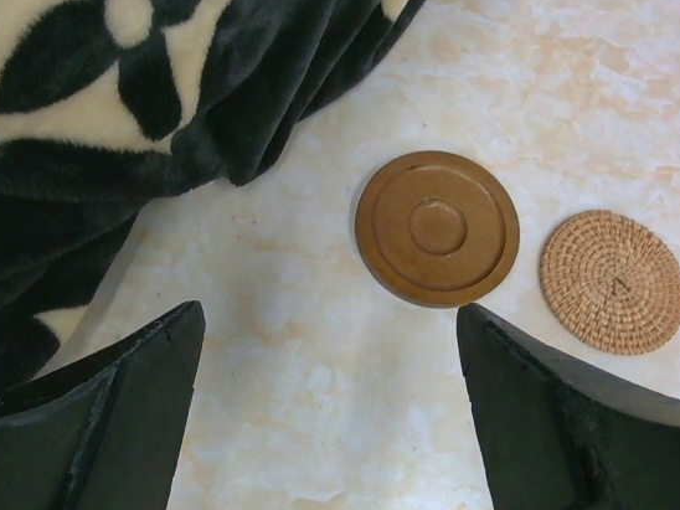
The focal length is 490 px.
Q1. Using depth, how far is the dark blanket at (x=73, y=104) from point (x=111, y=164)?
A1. 3.4 centimetres

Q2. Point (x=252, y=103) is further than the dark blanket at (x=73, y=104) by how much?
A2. 8.4 centimetres

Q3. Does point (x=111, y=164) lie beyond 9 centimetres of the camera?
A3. yes

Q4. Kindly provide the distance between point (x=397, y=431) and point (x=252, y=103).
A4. 20.5 centimetres

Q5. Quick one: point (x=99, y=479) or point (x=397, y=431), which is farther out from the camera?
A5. point (x=397, y=431)

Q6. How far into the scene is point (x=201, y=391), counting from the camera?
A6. 28.8 centimetres

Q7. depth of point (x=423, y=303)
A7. 30.7 centimetres

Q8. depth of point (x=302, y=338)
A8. 30.2 centimetres

